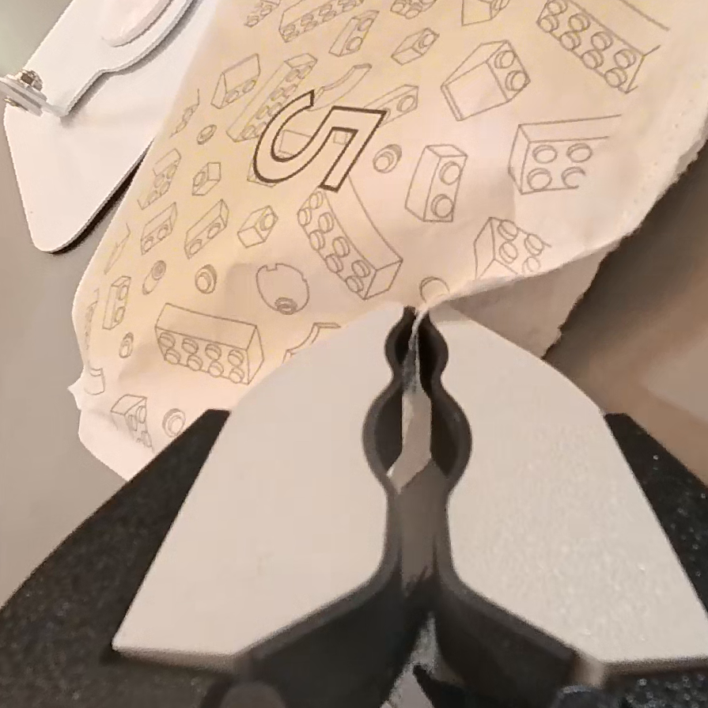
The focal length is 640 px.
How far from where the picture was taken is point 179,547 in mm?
77

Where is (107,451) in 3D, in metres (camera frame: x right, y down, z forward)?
(-0.065, 0.027, 0.180)

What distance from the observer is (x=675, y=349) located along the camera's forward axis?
0.390 feet

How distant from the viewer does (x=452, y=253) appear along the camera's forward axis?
0.430 feet

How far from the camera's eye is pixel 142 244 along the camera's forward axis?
188mm

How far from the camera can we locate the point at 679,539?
0.238ft

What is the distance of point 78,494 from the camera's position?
226 millimetres

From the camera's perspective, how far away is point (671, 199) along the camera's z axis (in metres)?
0.129

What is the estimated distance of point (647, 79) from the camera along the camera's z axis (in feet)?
0.393

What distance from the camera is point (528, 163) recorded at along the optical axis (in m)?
0.126

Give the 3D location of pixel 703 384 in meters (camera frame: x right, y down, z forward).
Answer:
(0.066, 0.006, 0.114)
